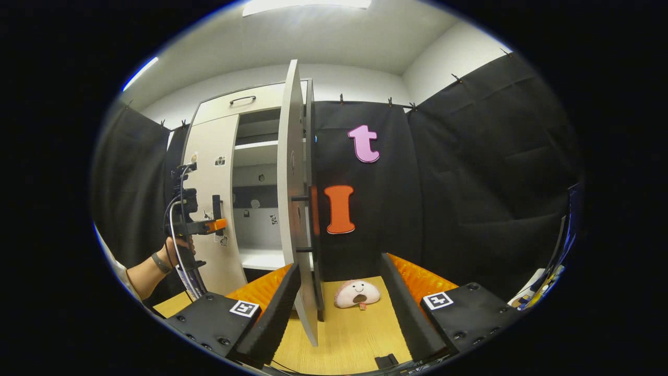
Question: Measure how far the spot at (x=462, y=238) and the small plush toy @ (x=357, y=293) are from each other. (in cm)
Answer: about 45.2 cm

Question: Which sits in front relative to the camera, the small plush toy @ (x=357, y=293) or the cabinet @ (x=229, y=112)?
Answer: the cabinet

Question: Find the real distance, not the image one, between the spot at (x=386, y=74) and the cabinet @ (x=229, y=112). (in cm)
Answer: about 145.9 cm

Question: What's the depth to the spot at (x=317, y=271) in cm?
Answer: about 33.8 cm

Question: Give me the range from the camera to the spot at (x=386, y=74). (in cm)
Answer: about 111.5 cm

